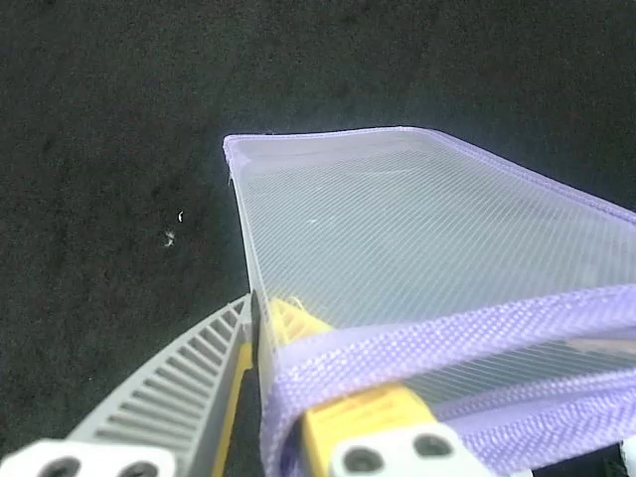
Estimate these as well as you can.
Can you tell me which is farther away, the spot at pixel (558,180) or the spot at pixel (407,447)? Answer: spot at pixel (558,180)
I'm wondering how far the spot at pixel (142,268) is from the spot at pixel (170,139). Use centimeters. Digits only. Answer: 7.8
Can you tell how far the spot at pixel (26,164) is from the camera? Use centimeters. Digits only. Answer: 26.5
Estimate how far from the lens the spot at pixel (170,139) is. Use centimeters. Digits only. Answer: 26.9
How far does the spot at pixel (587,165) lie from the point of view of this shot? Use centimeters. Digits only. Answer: 27.7
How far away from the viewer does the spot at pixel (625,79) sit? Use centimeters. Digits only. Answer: 28.3
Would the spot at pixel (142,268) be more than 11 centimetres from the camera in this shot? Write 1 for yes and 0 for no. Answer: 1
